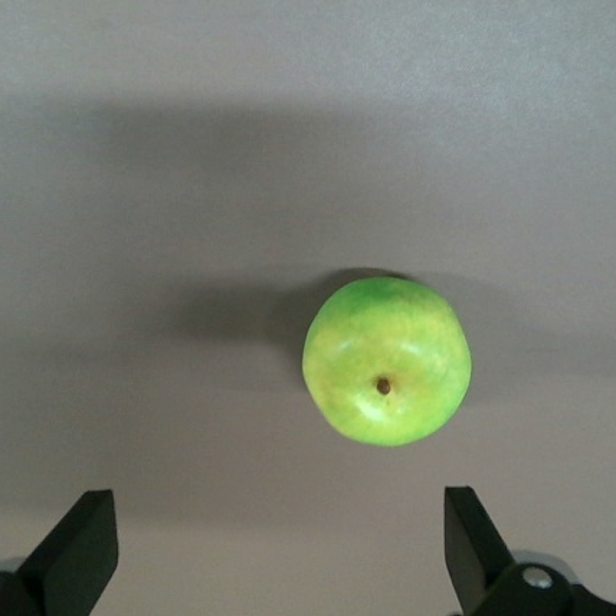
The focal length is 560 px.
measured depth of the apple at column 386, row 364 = 25.0 centimeters
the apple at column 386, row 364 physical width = 7.9 centimeters
